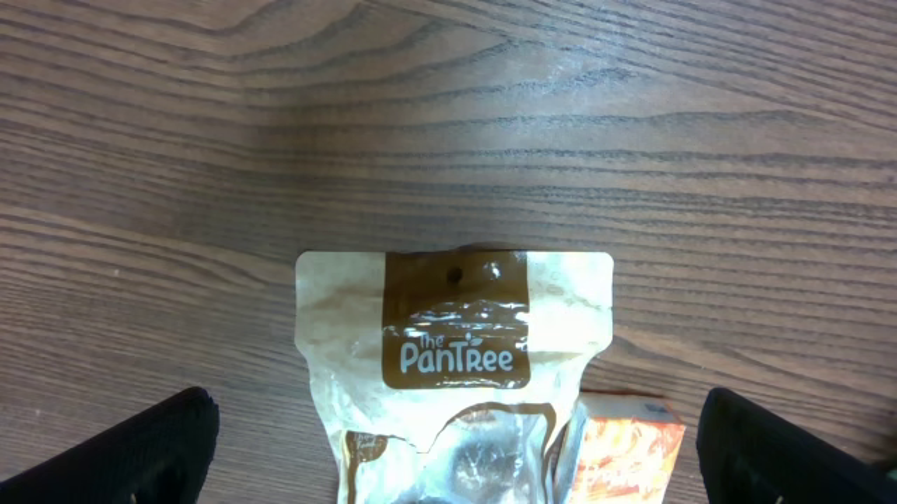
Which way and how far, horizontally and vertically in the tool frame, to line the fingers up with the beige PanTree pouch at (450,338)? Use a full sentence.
Move the gripper 0.001 meters to the right and 0.057 meters down.
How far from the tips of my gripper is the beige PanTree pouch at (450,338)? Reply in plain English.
Straight-line range from the fingertips to the beige PanTree pouch: 0.117 meters.
